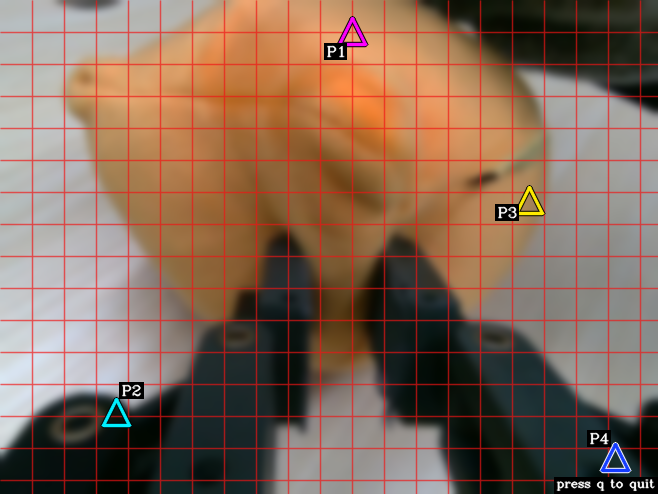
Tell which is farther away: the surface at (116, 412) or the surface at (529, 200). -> surface at (529, 200)
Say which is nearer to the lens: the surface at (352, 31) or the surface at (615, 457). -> surface at (615, 457)
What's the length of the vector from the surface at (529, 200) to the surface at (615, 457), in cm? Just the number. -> 7.5
